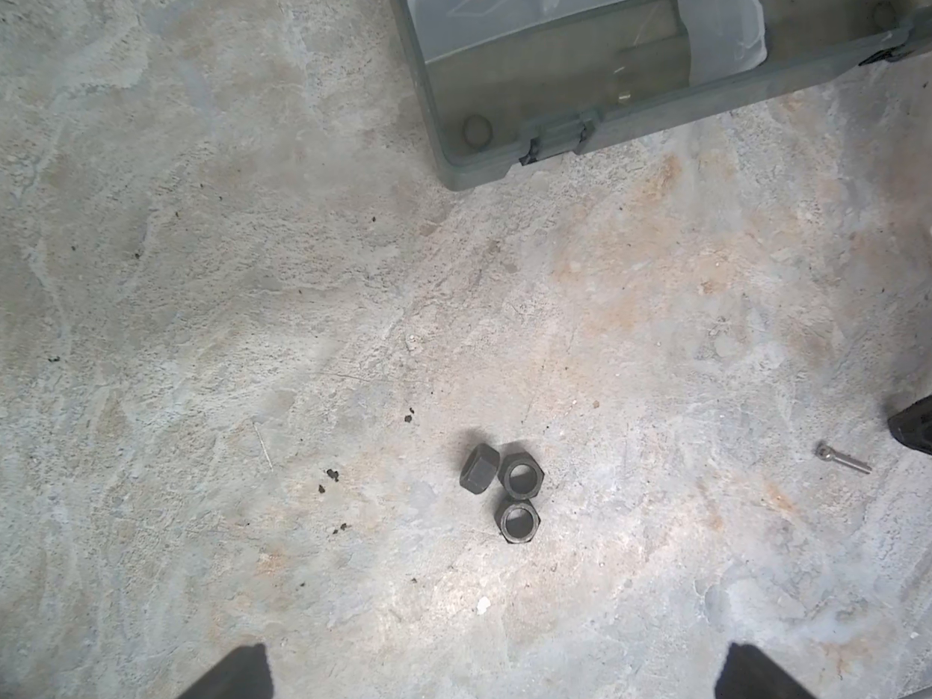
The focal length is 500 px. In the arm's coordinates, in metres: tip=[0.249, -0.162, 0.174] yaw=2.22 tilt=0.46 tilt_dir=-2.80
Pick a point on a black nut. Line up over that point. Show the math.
Black nut: at (477, 474)
Spot straight below the gripper: (442, 475)
Error right in the picture ≈ 0.016 m
Error up in the picture ≈ 0.004 m
Picture right, in the arm's axes = (cos(yaw), sin(yaw)) = (cos(2.22), sin(2.22)) = (-0.605, 0.797)
Picture up, in the arm's axes = (-sin(yaw), cos(yaw)) = (-0.797, -0.605)
Move = error right · picture right + error up · picture up = 0.016 · (-0.605, 0.797) + 0.004 · (-0.797, -0.605) = (-0.013, 0.010) m
New position = tip + move = (0.249, -0.162) + (-0.013, 0.010) = (0.236, -0.152) m
Distance to move = √((-0.013)² + 0.010²) = 0.016 m
Lined up already (within 0.02 m)? 0.016 < 0.02, so yes
